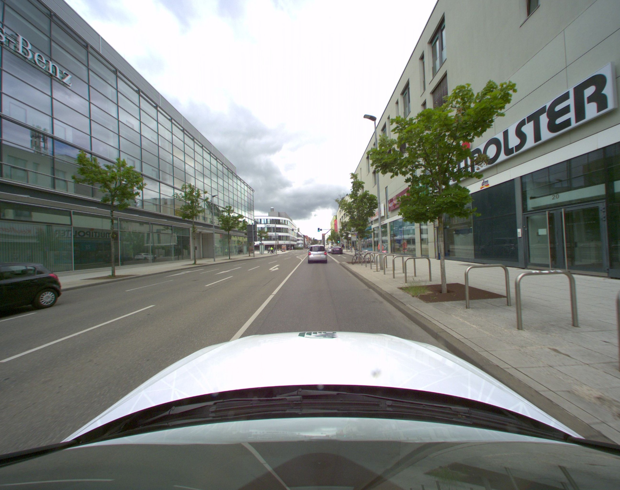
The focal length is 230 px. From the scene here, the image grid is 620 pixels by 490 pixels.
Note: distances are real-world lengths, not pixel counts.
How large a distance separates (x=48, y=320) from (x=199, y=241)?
109 feet

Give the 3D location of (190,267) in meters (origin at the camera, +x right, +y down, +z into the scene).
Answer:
(-11.05, 2.10, 20.72)

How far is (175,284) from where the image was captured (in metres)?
11.1

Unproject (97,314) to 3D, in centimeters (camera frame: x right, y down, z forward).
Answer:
(-550, 178, 589)

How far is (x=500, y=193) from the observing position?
10444mm

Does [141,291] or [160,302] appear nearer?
[160,302]

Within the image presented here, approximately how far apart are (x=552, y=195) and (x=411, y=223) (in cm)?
590

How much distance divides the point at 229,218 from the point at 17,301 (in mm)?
25863

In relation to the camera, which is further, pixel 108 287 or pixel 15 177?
pixel 15 177

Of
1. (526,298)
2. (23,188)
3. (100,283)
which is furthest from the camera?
(23,188)

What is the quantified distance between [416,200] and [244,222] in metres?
38.9

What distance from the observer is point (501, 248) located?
10.6 meters

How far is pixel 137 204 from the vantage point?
24.8m

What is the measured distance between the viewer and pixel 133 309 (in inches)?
245

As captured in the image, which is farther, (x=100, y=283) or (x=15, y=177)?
(x=15, y=177)

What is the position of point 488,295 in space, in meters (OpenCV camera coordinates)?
(4.23, 1.24, 5.65)

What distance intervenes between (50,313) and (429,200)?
11033 mm

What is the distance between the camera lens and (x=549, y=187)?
9.42 meters

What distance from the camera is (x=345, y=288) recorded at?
27.1 feet

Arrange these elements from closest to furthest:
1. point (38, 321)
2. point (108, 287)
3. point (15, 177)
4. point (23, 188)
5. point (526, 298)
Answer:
point (526, 298) → point (38, 321) → point (108, 287) → point (23, 188) → point (15, 177)

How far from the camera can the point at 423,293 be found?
6211 mm

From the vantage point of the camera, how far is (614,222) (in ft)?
21.4

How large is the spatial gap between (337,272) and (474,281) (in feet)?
21.9
